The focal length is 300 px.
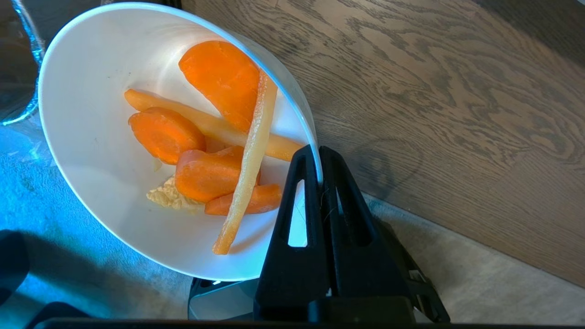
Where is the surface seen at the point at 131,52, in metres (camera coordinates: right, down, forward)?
(-0.070, -0.048, 0.124)

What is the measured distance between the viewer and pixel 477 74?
53.9 cm

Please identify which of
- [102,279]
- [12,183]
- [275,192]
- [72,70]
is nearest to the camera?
[72,70]

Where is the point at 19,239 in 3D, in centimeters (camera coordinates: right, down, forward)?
(-80.4, 21.7, 84.8)

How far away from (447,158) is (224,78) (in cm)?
62.9

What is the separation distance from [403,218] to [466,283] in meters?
0.35

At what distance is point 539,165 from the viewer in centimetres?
63.6

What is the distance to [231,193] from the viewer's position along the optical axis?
0.14 meters

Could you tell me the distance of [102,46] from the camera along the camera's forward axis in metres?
0.11

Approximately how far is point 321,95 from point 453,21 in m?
0.26

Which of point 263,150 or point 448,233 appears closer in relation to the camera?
point 263,150

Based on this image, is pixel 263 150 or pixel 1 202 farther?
pixel 1 202

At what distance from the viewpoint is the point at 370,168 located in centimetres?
66.9

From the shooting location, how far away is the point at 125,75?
13.4cm

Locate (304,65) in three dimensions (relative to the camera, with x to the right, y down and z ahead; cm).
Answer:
(1.8, -18.8, 54.8)

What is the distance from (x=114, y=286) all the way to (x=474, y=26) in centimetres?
120.3

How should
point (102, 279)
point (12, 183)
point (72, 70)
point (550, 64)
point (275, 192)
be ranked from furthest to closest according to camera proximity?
point (102, 279) > point (12, 183) > point (550, 64) > point (275, 192) > point (72, 70)

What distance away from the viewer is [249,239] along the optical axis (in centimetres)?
15.2

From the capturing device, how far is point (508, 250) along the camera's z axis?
2.568 feet

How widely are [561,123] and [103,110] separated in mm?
766

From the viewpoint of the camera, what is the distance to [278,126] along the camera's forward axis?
139mm

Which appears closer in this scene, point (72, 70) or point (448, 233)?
point (72, 70)

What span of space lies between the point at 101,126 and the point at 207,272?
8.6cm
